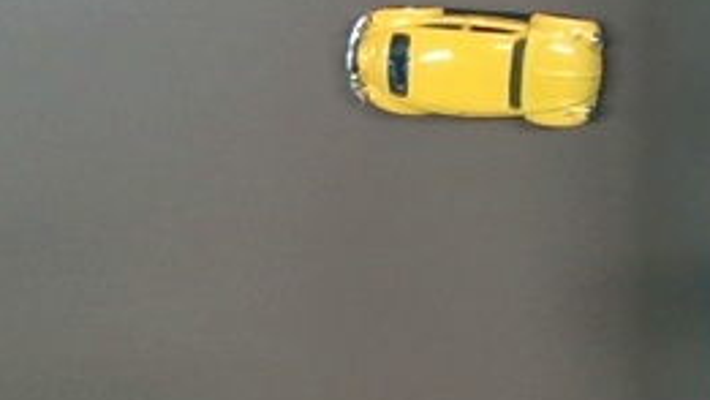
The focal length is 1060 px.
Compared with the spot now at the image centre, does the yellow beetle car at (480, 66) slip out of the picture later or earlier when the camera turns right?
Later.

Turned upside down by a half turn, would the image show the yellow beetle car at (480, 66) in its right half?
No.

